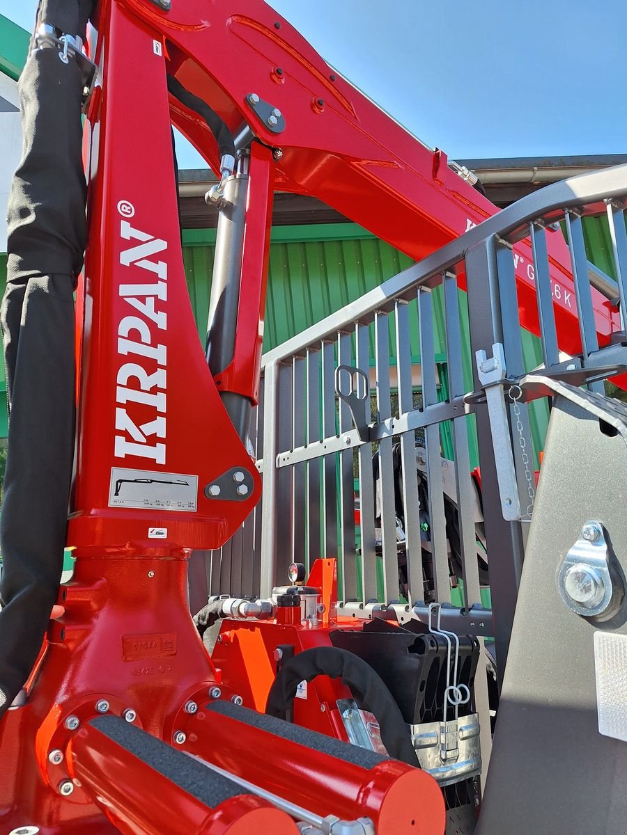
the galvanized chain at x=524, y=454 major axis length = 0.29 m.
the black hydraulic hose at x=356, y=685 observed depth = 1.81 m.
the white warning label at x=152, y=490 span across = 0.17 m.
